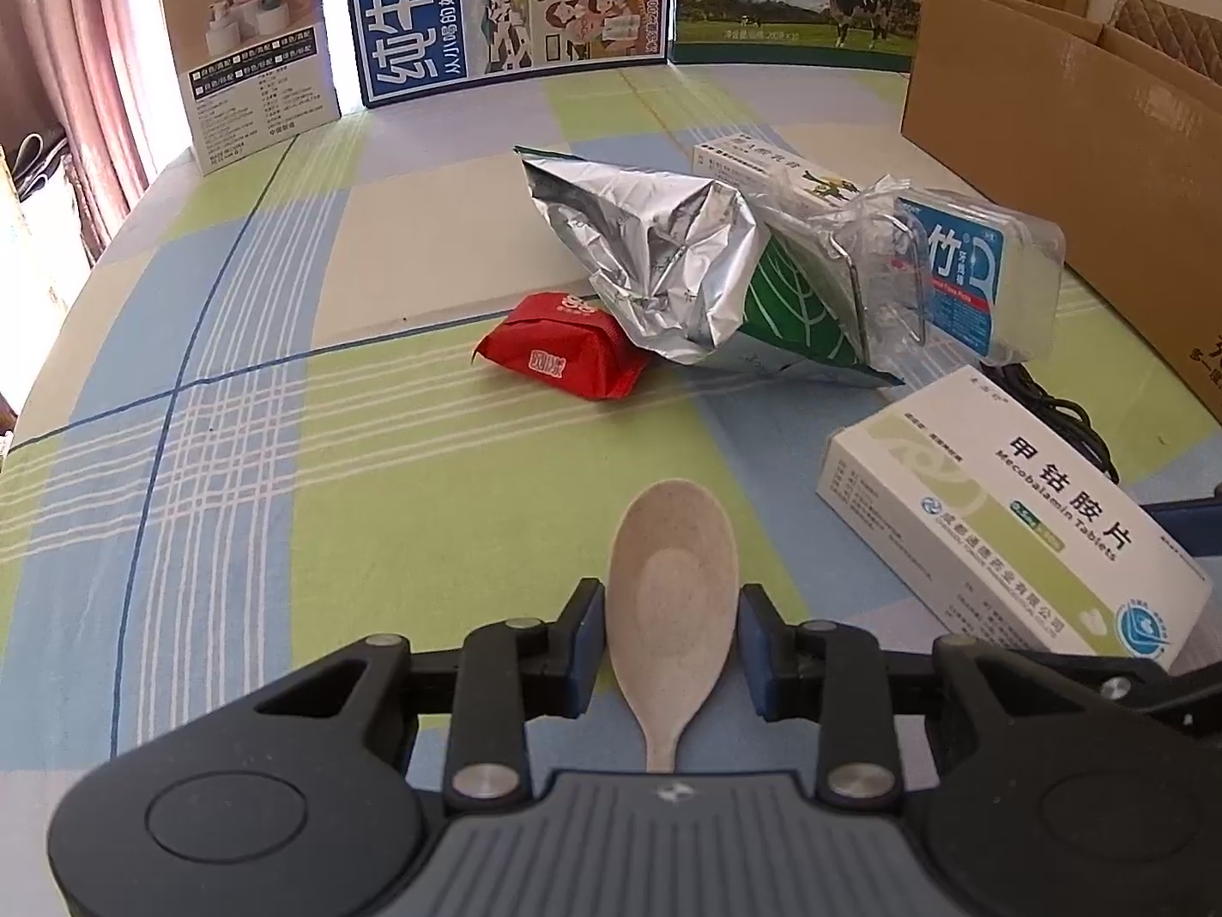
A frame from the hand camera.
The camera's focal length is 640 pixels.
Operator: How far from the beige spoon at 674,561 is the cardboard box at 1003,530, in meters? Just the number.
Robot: 0.09
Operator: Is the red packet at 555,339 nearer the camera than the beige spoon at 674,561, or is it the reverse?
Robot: beige spoon
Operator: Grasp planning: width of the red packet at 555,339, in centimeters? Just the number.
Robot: 3
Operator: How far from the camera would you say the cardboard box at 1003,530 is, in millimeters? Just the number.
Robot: 160
